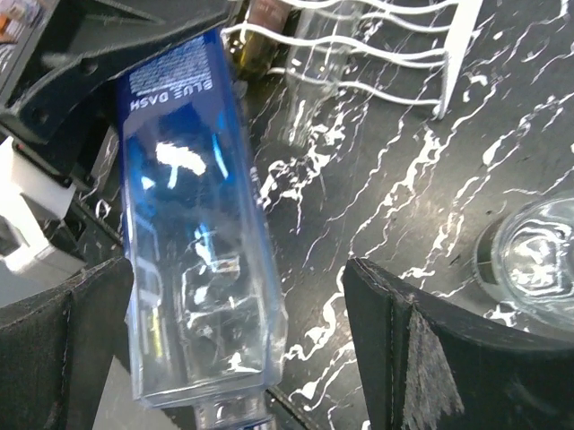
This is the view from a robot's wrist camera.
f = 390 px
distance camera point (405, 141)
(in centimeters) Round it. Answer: 43
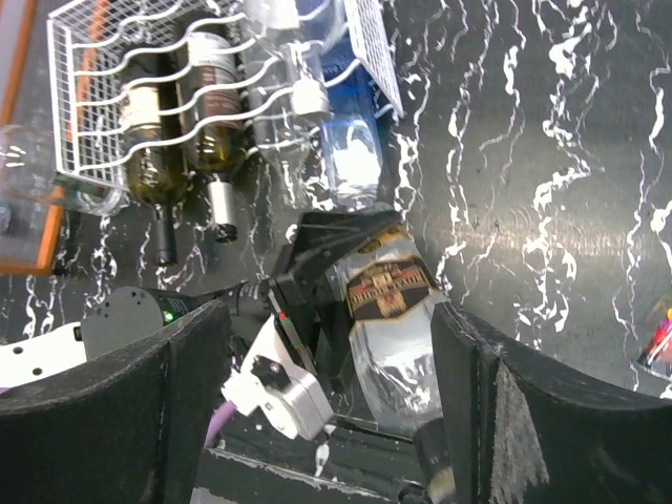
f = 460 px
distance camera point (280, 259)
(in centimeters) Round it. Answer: 32
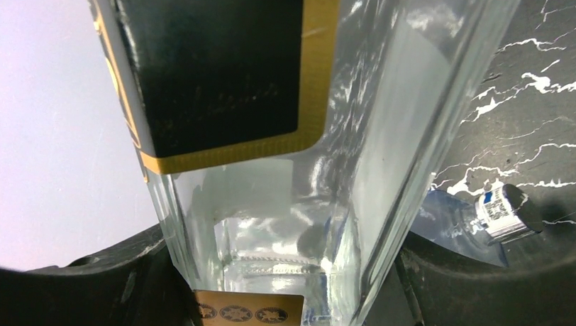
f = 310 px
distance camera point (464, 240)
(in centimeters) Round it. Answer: 20
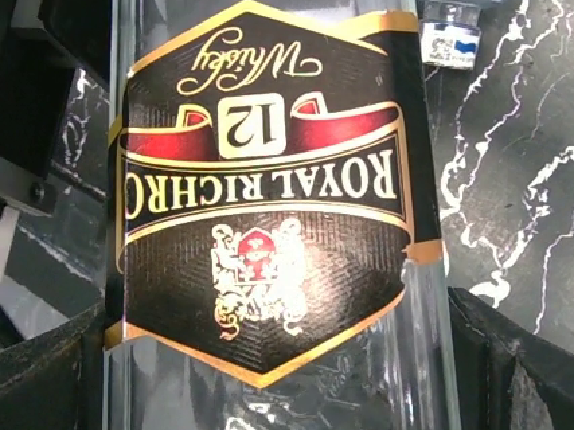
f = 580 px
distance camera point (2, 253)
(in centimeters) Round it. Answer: 17
